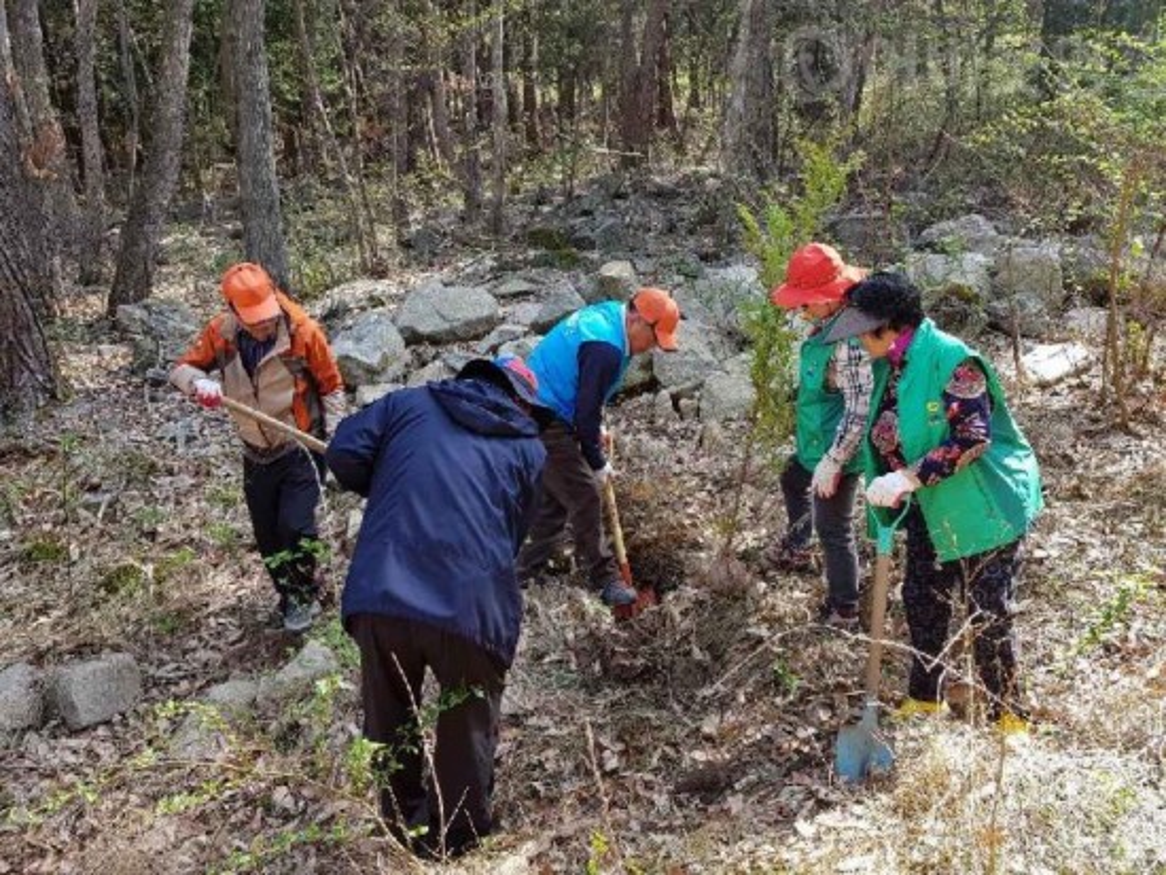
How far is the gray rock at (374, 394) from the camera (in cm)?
805.5
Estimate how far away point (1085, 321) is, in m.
8.281
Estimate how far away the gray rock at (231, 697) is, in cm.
494.5
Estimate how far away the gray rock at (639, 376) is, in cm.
823.4
